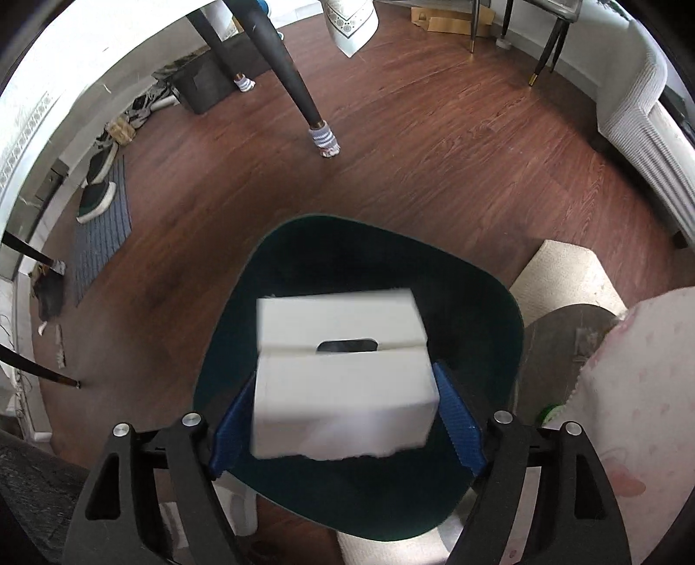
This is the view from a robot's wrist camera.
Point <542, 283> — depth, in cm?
43 cm
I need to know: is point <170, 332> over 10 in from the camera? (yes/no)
yes
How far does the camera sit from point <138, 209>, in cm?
62 cm
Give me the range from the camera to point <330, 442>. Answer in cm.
9 cm
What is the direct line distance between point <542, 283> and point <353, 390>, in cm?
51 cm
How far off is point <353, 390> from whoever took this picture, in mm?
97 mm
